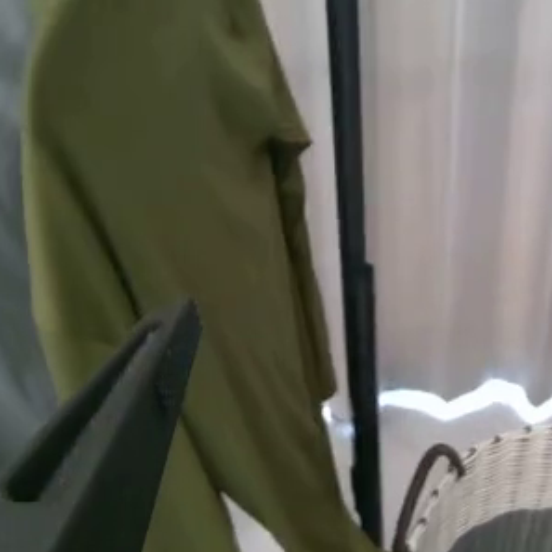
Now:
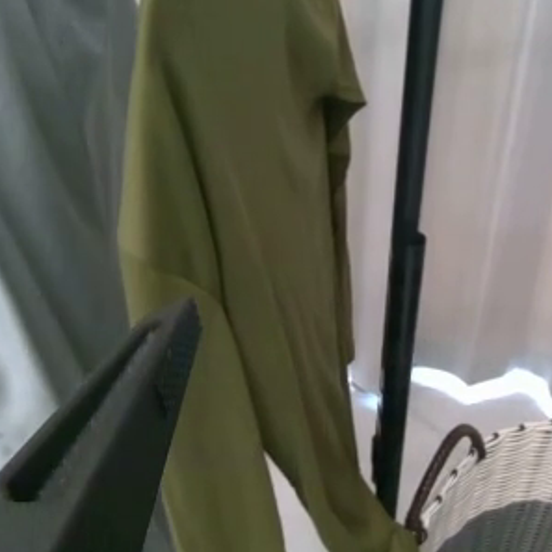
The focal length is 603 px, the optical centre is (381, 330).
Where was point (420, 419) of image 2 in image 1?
[402, 442]
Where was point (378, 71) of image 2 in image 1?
[315, 109]
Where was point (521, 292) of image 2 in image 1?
[485, 304]
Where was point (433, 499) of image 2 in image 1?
[417, 522]
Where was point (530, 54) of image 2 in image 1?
[462, 75]
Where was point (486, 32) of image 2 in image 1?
[416, 58]
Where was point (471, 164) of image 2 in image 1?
[419, 186]
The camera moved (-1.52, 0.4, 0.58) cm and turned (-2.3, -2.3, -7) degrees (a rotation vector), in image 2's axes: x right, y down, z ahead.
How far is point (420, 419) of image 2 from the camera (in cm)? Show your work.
In image 1: (402, 442)
Lens distortion: small
Corrected for the turn = (402, 442) rotated by (2.3, 2.3, 7) degrees = (414, 421)
Parallax in x = 414 − 420 = -6 px, too small to triangulate
Depth ≈ 144.3 cm
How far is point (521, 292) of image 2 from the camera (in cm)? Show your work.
In image 1: (485, 304)
Lens distortion: small
Corrected for the turn = (485, 304) rotated by (2.3, 2.3, 7) degrees = (514, 294)
Parallax in x = 514 − 521 = -7 px, too small to triangulate
Depth ≈ 137.0 cm
